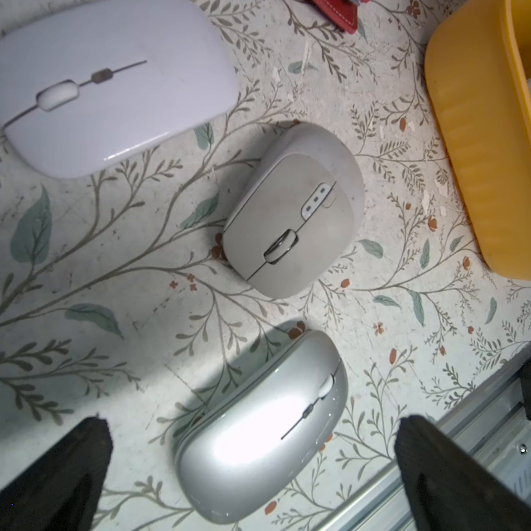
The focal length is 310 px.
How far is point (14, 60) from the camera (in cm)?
11.4
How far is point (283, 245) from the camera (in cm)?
15.3
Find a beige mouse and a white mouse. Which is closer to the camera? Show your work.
Beige mouse: pixel (295, 213), depth ≈ 15.2 cm
White mouse: pixel (107, 82), depth ≈ 12.3 cm
Comparison: 12.3 < 15.2
Closer: white mouse
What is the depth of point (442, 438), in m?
0.08
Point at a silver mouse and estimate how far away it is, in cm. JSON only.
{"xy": [266, 462], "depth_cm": 15.4}
